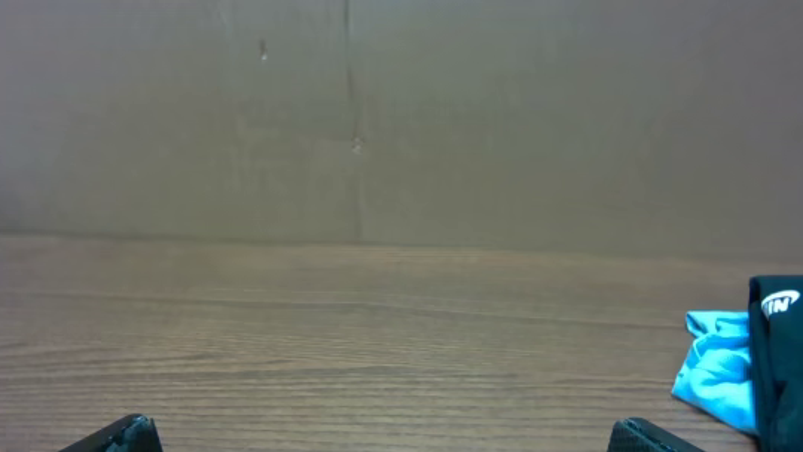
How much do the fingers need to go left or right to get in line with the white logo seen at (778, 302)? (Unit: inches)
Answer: My estimate is 11.4 in right.
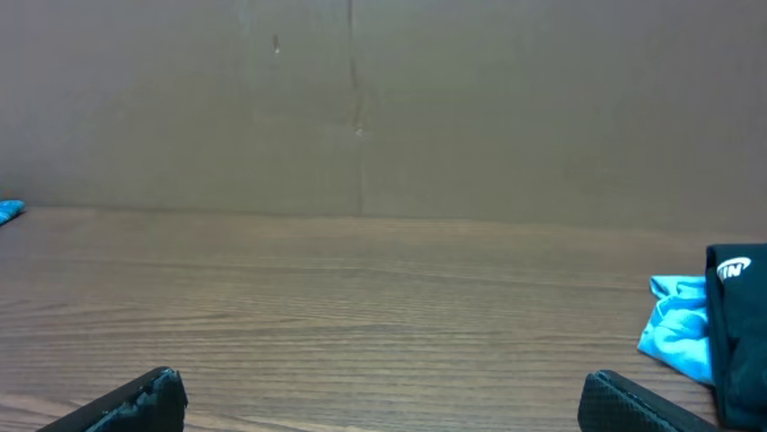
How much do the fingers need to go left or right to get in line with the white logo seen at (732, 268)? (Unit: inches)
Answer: My estimate is 11.4 in right.
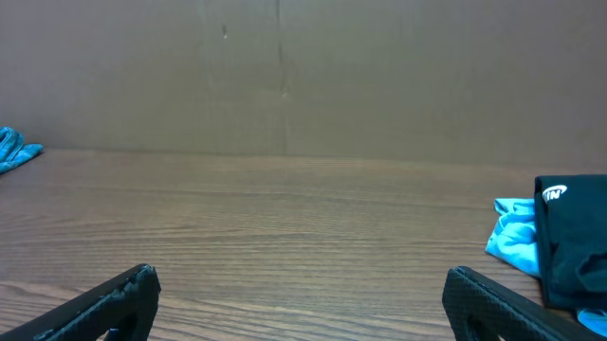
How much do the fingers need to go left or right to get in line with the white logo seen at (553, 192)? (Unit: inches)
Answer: My estimate is 11.4 in right.
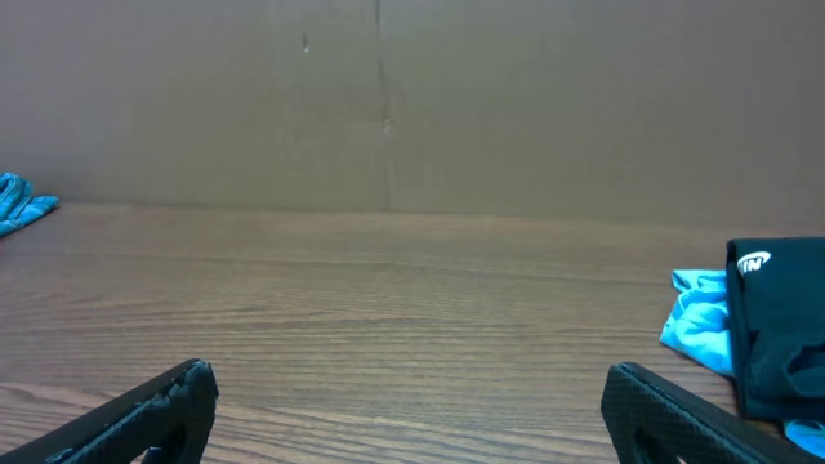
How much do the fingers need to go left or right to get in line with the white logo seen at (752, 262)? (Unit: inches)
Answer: My estimate is 11.4 in right.
